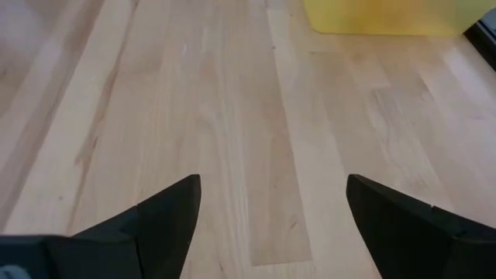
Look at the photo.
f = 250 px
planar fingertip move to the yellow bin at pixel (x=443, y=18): Right: 0.258 m, up: 0.094 m.
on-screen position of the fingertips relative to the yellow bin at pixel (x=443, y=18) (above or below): Below.
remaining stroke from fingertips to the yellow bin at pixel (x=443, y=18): 0.286 m.
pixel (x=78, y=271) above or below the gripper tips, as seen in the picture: Below.
